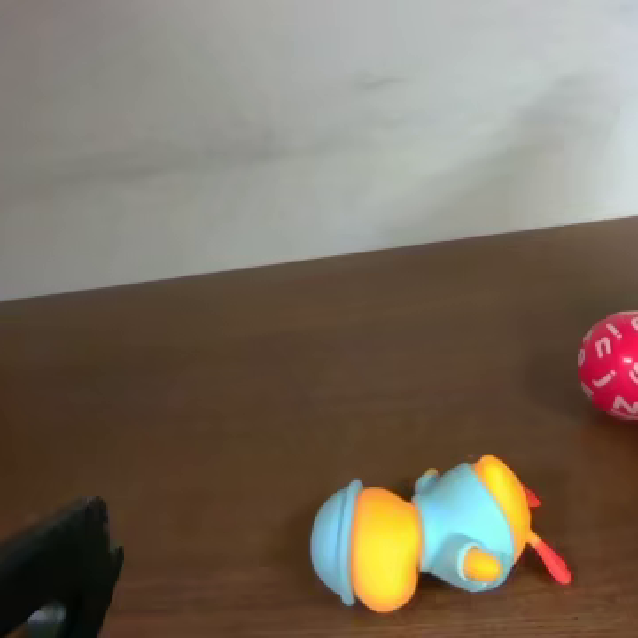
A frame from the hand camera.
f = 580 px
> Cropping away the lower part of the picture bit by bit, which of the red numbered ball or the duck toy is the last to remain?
the red numbered ball
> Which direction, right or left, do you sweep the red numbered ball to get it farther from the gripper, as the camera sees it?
right
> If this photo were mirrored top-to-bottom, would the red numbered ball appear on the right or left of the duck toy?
right
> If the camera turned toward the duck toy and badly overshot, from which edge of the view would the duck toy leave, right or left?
left
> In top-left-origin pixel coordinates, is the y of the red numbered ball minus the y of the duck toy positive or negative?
negative
